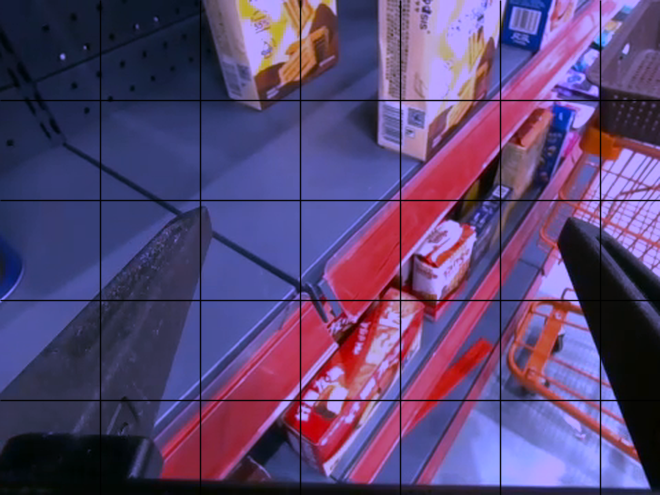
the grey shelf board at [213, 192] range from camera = 14.0 inches.
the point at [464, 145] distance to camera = 15.4 inches.
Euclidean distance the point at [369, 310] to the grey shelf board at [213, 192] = 14.0 inches.
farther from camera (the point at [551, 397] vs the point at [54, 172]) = The point at [551, 397].
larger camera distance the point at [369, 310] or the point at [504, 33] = The point at [369, 310].
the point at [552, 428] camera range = 44.2 inches.
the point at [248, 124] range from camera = 16.5 inches.
